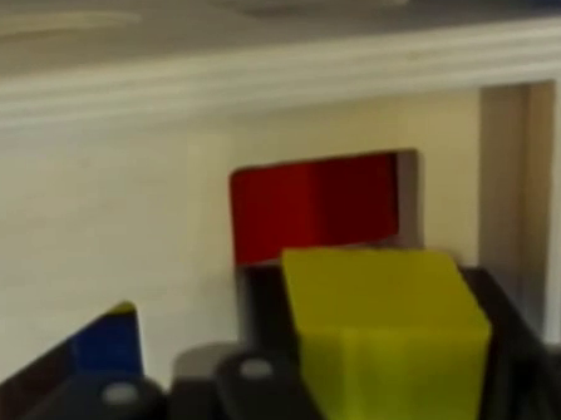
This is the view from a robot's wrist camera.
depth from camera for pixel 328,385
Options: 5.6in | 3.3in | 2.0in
5.6in

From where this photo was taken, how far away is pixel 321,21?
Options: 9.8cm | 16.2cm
16.2cm

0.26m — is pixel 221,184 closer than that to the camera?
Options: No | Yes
Yes

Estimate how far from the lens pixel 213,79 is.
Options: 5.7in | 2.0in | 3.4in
5.7in

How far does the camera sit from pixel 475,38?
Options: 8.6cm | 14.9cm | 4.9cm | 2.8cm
14.9cm

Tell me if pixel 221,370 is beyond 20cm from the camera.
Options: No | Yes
No

